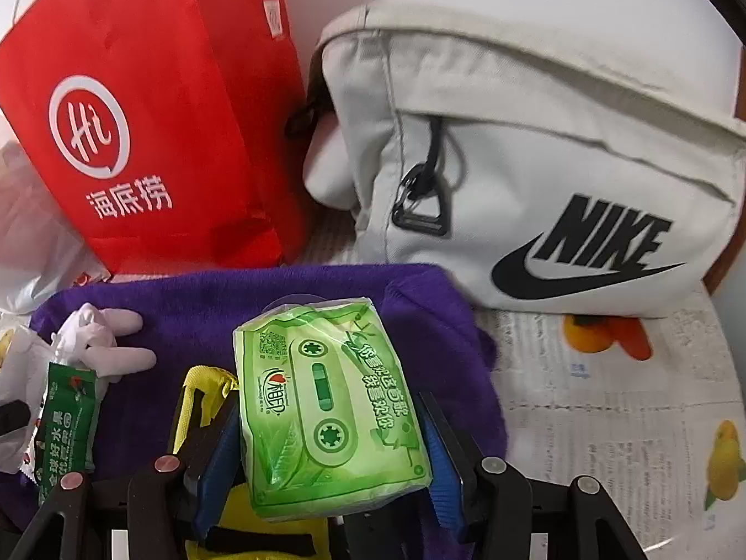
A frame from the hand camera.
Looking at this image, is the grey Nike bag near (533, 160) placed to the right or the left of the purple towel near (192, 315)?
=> Right
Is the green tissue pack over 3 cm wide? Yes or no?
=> Yes
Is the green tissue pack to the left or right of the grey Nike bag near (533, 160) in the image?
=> Left
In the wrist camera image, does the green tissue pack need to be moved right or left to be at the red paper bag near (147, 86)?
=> Left
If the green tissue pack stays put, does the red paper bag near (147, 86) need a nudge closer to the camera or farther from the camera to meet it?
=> Closer
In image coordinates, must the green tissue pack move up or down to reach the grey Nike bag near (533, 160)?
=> Up
